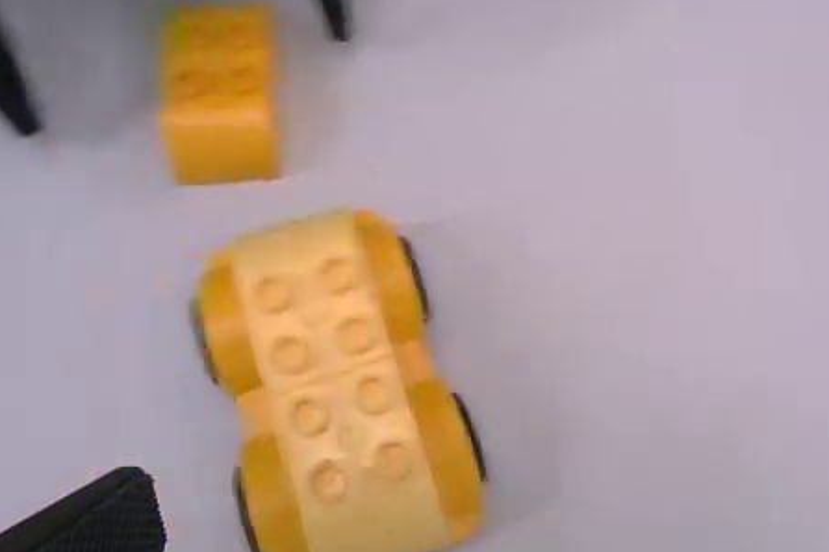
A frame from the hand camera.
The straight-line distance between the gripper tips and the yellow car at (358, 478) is 84 mm.
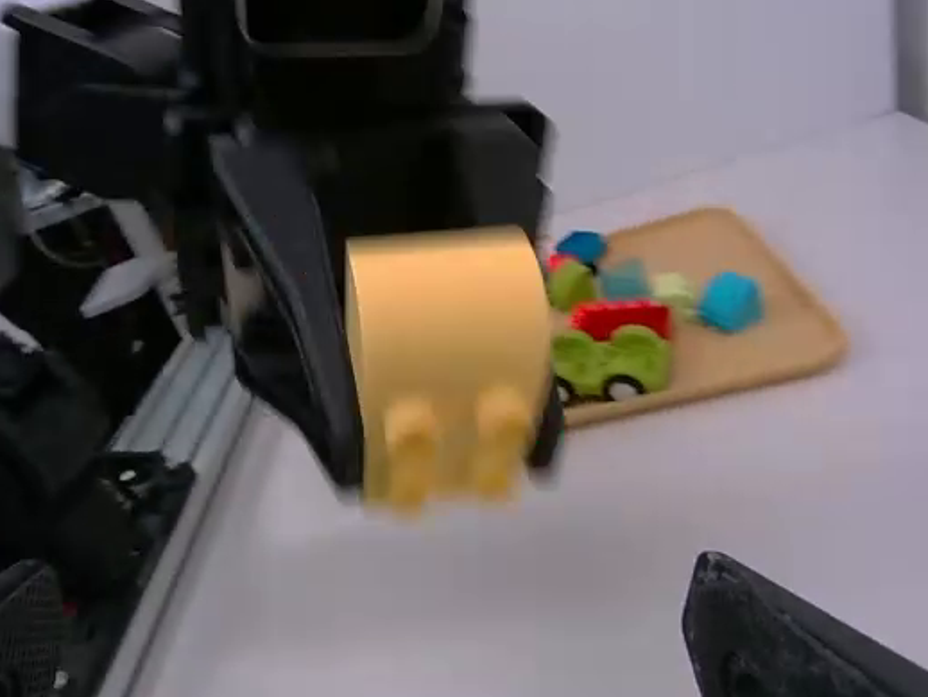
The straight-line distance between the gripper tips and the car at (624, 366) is 429 mm.
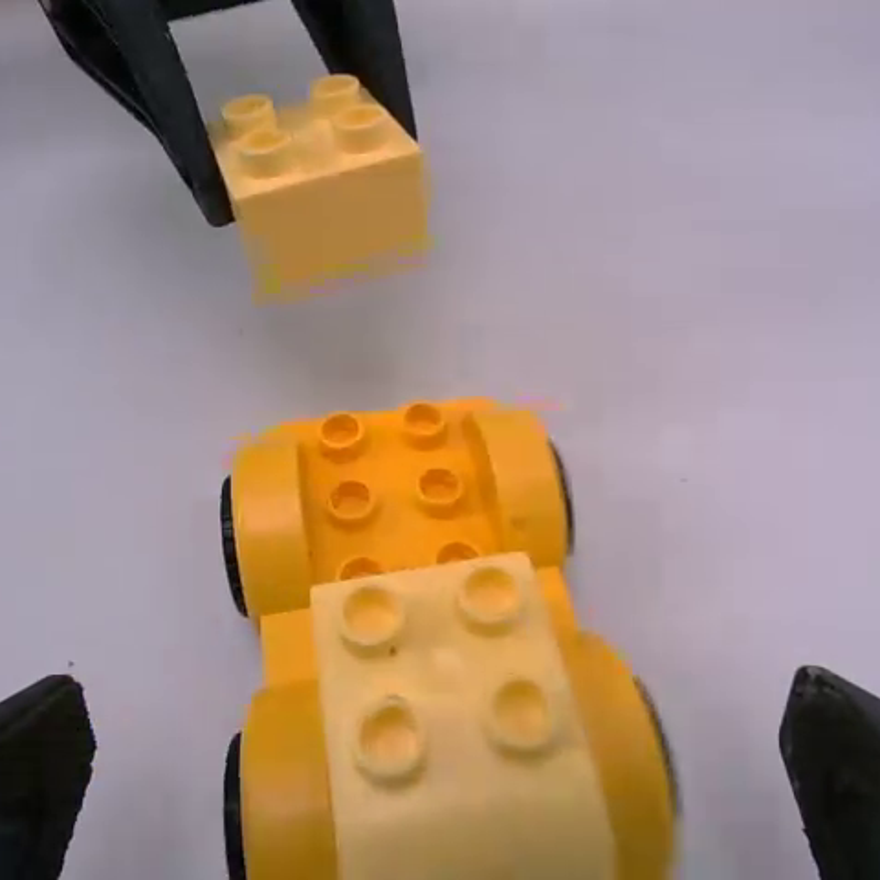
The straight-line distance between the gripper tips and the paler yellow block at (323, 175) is 82 mm.
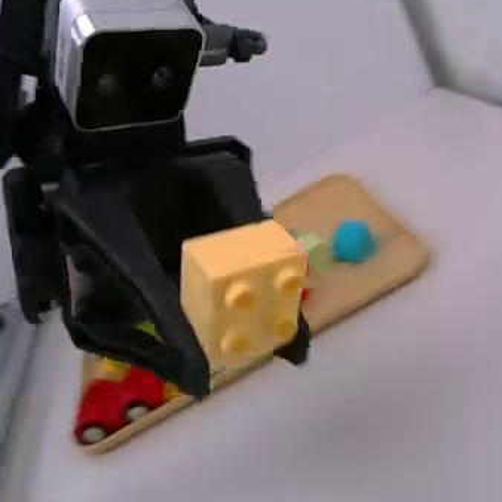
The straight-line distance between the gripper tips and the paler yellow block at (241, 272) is 72 mm.
